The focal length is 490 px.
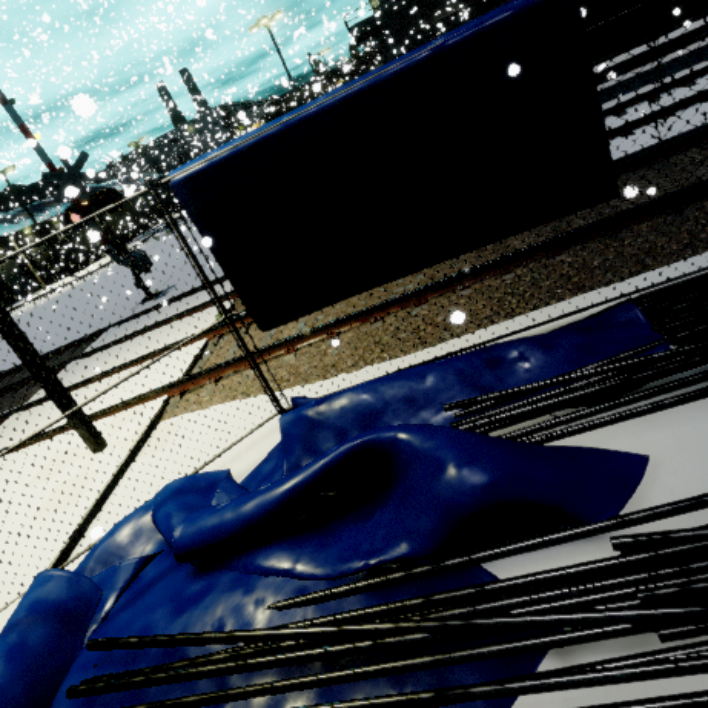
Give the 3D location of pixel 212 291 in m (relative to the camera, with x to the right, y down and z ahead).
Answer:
(-1.58, -0.71, 5.36)

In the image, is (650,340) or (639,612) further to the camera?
(650,340)

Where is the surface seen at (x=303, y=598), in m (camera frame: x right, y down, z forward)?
(-0.38, 1.75, 3.70)

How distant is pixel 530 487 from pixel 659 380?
1.77 m

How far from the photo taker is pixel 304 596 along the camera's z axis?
371 cm

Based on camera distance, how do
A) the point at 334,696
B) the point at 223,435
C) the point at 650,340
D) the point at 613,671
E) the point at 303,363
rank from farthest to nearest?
the point at 303,363
the point at 223,435
the point at 650,340
the point at 334,696
the point at 613,671

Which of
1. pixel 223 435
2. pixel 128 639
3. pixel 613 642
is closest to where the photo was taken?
pixel 613 642

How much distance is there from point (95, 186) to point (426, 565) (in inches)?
2743

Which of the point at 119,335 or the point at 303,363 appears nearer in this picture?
the point at 303,363

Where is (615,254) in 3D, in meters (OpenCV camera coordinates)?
(3.19, -1.25, 6.11)

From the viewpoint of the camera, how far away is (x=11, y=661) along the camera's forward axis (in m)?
3.92

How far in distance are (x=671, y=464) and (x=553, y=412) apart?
94 cm

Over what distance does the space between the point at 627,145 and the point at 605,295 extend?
18.5 feet

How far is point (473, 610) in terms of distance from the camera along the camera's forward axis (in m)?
3.09

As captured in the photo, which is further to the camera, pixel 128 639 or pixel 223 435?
pixel 223 435

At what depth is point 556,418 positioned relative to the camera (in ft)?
13.7

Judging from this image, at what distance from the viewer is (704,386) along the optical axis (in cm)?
402

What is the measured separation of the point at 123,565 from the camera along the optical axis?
4.82 meters

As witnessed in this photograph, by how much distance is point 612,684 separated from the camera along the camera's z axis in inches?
102

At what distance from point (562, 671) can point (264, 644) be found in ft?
6.09

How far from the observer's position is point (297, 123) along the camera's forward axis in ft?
14.5

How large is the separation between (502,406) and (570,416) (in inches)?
24.4

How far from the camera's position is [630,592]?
9.44ft
